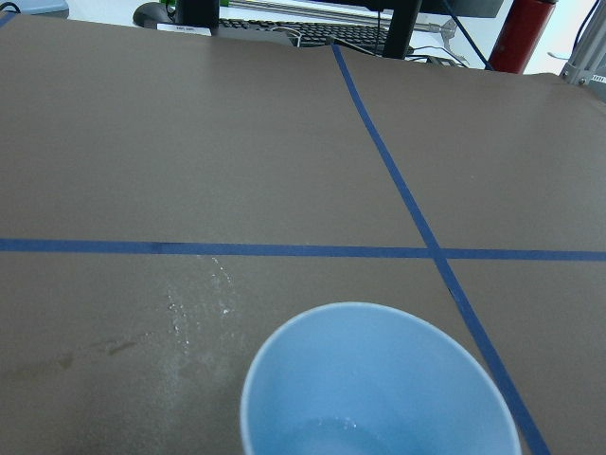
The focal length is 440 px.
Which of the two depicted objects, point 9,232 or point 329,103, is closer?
point 9,232

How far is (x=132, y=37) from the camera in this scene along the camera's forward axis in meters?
0.514

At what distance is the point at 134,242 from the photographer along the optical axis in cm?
26.6

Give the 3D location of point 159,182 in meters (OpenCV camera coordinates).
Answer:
(-0.103, -0.031, 0.315)

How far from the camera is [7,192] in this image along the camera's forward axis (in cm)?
27.9

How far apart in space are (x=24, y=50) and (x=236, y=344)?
1.338 ft

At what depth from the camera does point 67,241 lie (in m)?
0.257

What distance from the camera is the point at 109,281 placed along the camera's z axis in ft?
0.790

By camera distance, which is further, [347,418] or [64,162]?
[64,162]

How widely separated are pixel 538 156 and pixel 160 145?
37.4cm

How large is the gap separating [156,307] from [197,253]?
4.6 centimetres

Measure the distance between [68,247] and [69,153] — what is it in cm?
10.3

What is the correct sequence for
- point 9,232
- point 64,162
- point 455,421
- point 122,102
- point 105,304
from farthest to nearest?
point 122,102 → point 64,162 → point 9,232 → point 105,304 → point 455,421

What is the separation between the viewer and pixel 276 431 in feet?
0.526

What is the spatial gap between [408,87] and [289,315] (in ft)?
1.305

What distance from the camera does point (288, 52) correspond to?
56.5 centimetres

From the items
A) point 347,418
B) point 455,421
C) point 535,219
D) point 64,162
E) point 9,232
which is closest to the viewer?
point 455,421

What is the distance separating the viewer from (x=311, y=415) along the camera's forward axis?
0.564 ft

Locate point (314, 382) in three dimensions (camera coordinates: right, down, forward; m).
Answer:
(0.004, 0.058, 0.161)

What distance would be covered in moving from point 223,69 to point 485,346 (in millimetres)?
390

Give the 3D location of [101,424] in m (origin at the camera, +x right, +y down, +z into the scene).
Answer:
(-0.085, 0.083, 0.183)

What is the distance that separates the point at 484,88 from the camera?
23.16 inches

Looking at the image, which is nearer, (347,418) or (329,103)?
(347,418)
